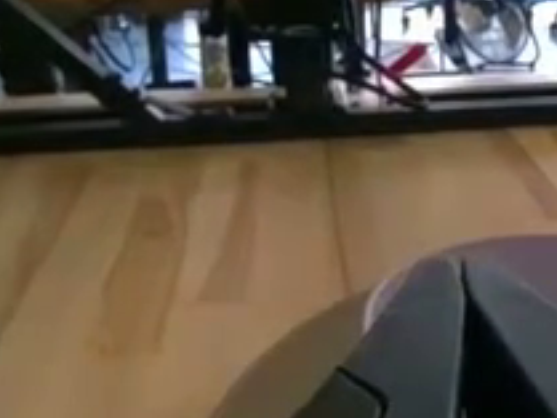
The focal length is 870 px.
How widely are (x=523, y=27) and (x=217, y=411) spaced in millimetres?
3724

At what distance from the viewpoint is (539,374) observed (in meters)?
0.073

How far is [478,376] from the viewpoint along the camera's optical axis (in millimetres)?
89

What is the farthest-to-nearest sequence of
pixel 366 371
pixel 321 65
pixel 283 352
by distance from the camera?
1. pixel 321 65
2. pixel 283 352
3. pixel 366 371

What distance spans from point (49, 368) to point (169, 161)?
304 mm

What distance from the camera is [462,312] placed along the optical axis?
0.087 meters

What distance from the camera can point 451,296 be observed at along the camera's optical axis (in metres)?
0.092

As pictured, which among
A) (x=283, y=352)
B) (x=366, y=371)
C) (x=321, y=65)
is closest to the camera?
(x=366, y=371)

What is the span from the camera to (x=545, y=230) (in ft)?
1.826

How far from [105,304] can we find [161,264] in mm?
53

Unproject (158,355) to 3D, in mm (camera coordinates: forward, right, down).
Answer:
(456, -59, 74)

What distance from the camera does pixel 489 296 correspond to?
0.091 metres

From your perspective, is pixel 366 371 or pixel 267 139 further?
pixel 267 139

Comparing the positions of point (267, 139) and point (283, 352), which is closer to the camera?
point (283, 352)

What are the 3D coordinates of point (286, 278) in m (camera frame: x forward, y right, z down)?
(0.526, 0.007, 0.041)

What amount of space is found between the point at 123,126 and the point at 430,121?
0.266m

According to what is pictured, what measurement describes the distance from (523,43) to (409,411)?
398.1 centimetres

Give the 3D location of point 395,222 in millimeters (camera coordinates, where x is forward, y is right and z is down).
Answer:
(588, 81, 9)

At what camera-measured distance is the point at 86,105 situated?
826 mm

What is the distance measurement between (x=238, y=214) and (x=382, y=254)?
0.398 ft

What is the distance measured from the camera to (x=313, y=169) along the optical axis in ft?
2.272

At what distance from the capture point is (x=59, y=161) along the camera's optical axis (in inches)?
29.53
